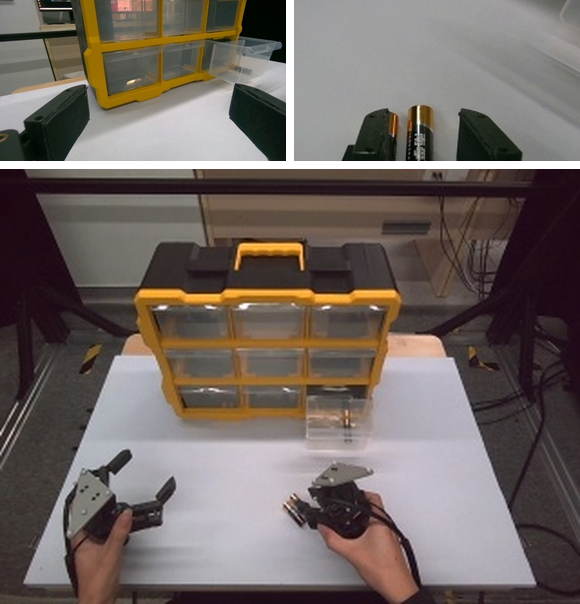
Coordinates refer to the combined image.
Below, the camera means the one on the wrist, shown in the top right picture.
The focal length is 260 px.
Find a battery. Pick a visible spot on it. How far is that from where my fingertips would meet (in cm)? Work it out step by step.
Where the fingertips would meet: pixel (422, 129), depth ~ 11.2 cm
Battery: pixel (419, 153), depth ~ 13.3 cm
Forward = object depth - fingertip depth = 13.3 - 11.2 = 2.1 cm
Right of the fingertips ~ 0.0 cm
Down from the fingertips ~ 1.3 cm
Total distance = sqrt(forward**2 + right**2 + down**2) = sqrt(2.1**2 + 0.0**2 + 1.3**2) = 2.5 cm
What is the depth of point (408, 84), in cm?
16.4
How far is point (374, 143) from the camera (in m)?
0.079
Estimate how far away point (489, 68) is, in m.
0.163
